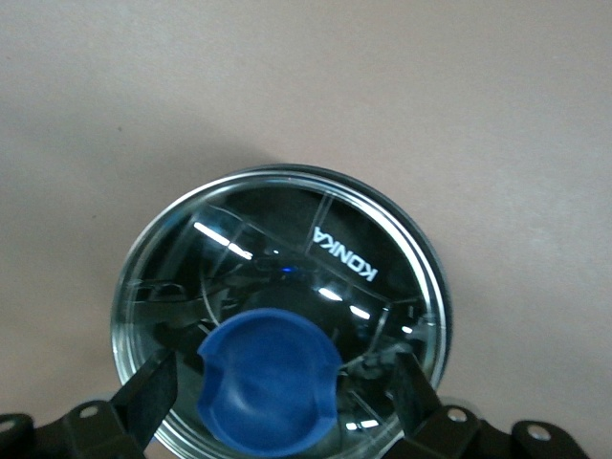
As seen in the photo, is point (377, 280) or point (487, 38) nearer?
point (377, 280)

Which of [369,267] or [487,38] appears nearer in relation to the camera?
[369,267]

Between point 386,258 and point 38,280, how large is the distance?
0.266 m

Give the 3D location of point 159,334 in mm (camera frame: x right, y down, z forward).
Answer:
(-81, 54, 199)

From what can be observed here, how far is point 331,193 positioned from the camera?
181 mm

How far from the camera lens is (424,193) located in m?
0.256

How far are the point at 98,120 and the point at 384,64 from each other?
7.98 inches

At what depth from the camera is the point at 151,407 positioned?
127 mm

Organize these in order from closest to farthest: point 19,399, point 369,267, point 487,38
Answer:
point 369,267, point 487,38, point 19,399

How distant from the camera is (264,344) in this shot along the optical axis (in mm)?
145

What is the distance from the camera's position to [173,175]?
0.867 ft

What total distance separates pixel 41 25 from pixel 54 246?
15.5cm

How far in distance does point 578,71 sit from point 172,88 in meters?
0.269

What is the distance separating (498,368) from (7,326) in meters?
0.382

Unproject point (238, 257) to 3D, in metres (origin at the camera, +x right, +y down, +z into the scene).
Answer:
(-0.039, 0.013, 0.204)

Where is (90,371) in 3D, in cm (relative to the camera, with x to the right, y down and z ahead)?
(-17.5, 11.0, 29.3)

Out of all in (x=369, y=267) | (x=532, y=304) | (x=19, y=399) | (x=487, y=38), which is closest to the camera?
(x=369, y=267)

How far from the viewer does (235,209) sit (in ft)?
0.637

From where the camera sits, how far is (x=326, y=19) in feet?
0.794

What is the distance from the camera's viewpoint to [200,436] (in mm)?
196

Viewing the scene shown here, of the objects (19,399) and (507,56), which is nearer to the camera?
(507,56)

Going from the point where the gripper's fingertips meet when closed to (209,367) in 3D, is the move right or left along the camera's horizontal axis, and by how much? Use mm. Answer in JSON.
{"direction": "left", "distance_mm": 28}

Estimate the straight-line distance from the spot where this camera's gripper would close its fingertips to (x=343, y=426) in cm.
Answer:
7.4

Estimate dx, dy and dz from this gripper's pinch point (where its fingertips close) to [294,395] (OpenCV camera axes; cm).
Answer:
(0.4, 0.1, -1.9)

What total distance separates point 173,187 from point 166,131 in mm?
40

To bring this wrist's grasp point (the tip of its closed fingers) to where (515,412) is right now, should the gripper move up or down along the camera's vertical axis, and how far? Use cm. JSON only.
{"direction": "down", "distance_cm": 7.3}

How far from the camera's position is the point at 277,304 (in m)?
0.209
